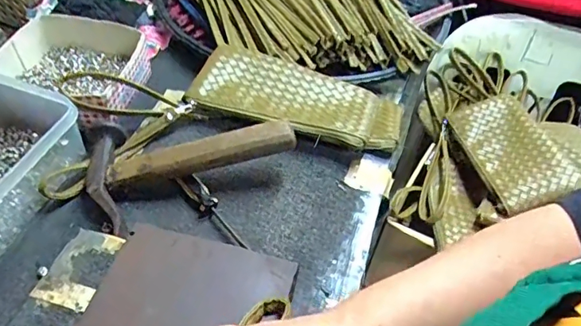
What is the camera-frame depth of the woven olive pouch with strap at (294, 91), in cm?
54.3
